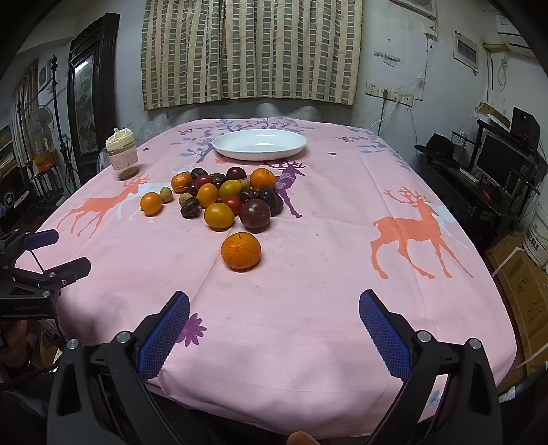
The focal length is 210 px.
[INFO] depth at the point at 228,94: 104.4 centimetres
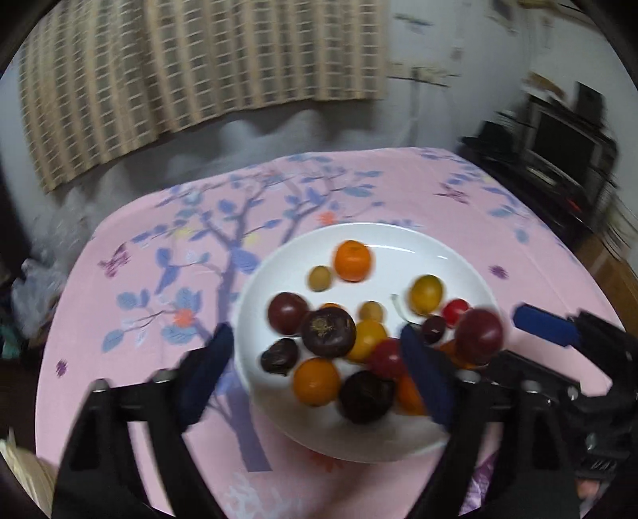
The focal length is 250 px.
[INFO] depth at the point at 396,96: 81.2 centimetres
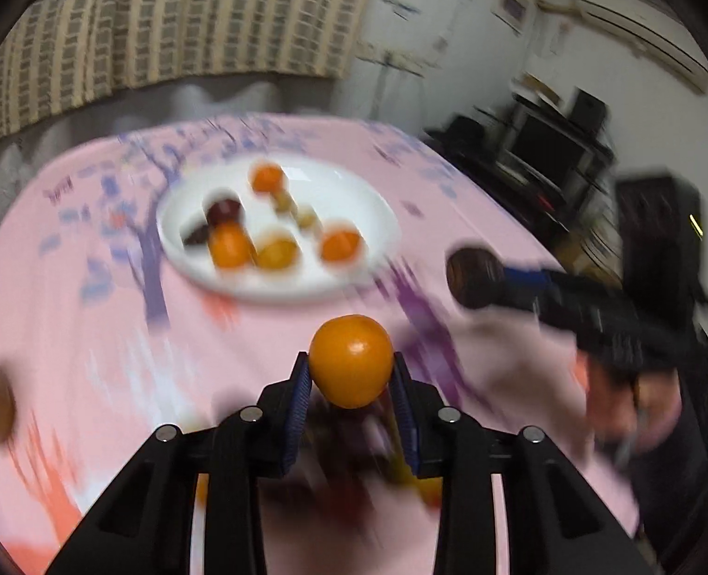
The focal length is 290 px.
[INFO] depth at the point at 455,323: 26.3 centimetres
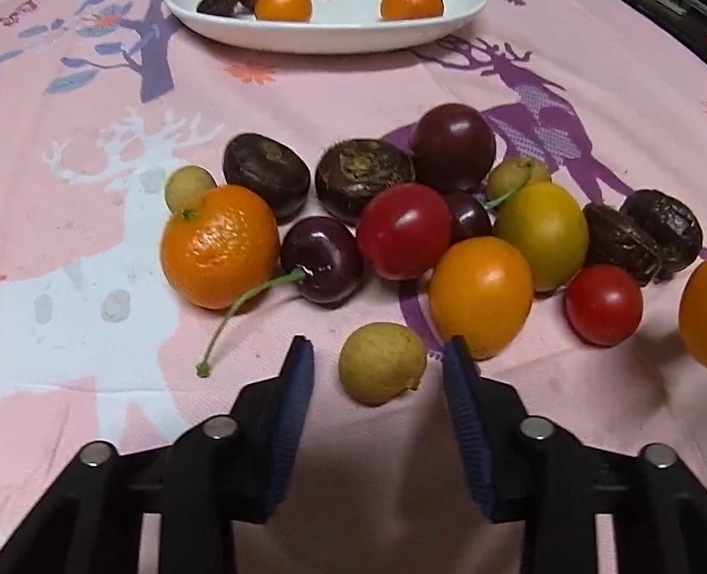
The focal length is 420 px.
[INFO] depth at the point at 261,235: 13.2 centimetres
